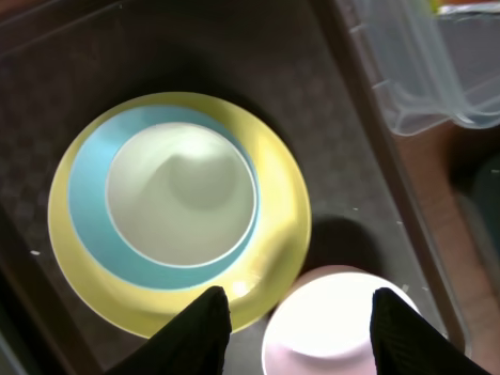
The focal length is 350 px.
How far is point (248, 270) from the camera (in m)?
0.279
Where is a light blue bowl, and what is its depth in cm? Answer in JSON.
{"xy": [151, 275], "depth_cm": 21.8}
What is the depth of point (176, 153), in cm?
25.7
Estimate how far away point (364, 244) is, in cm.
28.7
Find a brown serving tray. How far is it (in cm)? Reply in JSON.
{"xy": [251, 48], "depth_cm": 25.9}
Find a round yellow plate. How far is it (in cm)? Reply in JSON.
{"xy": [139, 308], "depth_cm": 27.2}
